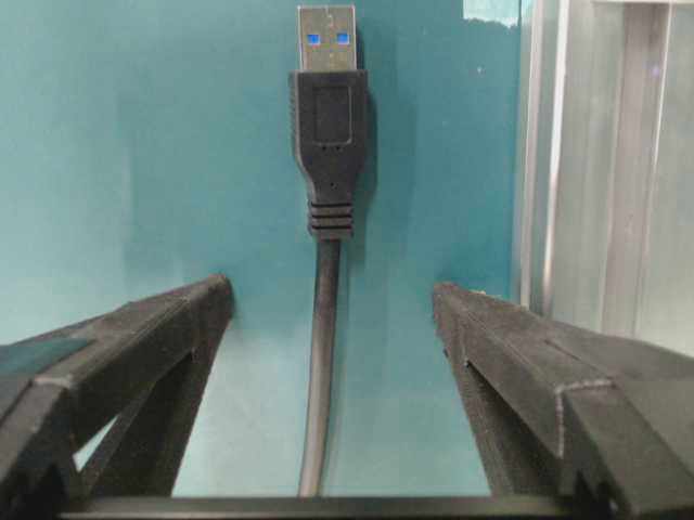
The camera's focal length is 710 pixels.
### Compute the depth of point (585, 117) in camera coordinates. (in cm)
12.7

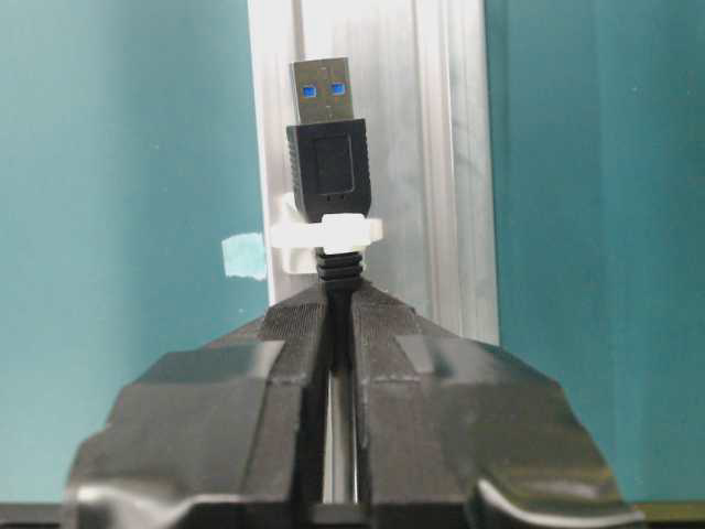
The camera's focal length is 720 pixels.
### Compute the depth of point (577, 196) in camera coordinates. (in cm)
21.6

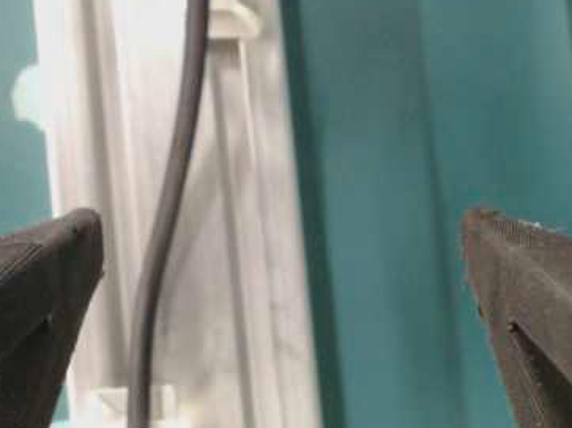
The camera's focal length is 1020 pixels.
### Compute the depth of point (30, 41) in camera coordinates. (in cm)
27.3

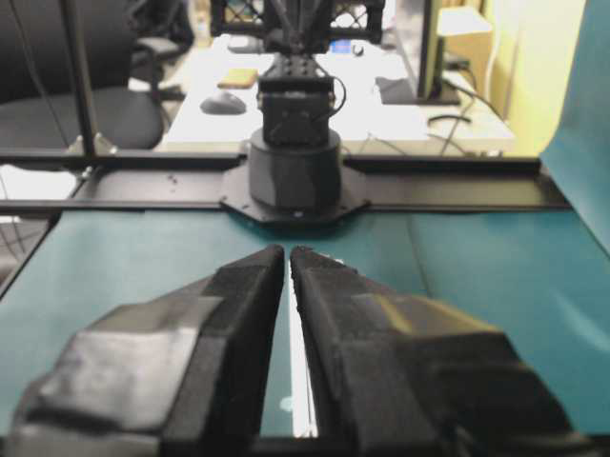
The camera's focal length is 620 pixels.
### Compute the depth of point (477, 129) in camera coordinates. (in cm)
112.5

